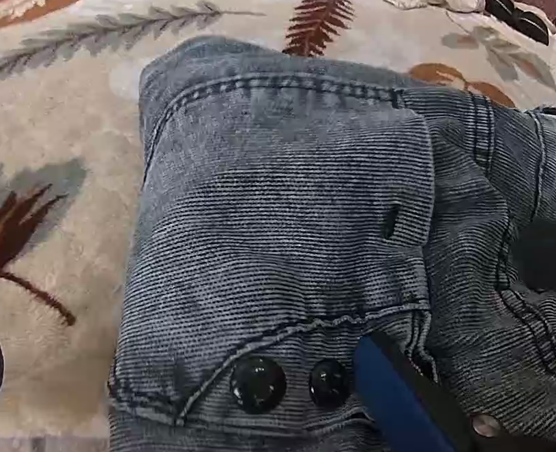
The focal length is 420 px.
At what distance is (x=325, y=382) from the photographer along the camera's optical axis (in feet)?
0.33

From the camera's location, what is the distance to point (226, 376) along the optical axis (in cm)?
9.4

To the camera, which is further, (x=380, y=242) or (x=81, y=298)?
(x=81, y=298)

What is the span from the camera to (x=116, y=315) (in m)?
0.14

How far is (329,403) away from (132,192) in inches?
4.85

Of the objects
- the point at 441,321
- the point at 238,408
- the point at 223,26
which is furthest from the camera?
the point at 223,26

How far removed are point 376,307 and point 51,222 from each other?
0.428 ft

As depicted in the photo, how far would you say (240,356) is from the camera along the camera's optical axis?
9.6 cm

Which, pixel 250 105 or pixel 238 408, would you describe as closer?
pixel 238 408

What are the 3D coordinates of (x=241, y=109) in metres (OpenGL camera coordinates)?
(-0.011, 0.036, -0.127)

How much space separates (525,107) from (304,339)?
0.33 m

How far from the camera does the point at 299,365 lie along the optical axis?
0.327 feet

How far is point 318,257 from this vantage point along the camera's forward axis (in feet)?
0.36

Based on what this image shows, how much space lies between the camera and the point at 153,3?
0.31 m

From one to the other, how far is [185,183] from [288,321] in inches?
1.88

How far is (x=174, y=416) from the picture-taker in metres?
0.09

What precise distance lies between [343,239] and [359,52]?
240mm

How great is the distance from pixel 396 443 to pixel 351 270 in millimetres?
46

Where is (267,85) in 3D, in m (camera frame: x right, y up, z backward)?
(-0.002, 0.045, -0.131)

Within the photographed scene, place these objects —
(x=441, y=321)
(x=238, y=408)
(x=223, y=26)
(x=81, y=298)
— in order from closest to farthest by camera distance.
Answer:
(x=238, y=408) < (x=441, y=321) < (x=81, y=298) < (x=223, y=26)

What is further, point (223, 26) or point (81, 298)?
point (223, 26)

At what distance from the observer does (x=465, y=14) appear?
0.45 metres

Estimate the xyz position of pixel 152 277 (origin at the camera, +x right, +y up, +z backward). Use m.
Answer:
(-0.032, -0.014, -0.105)
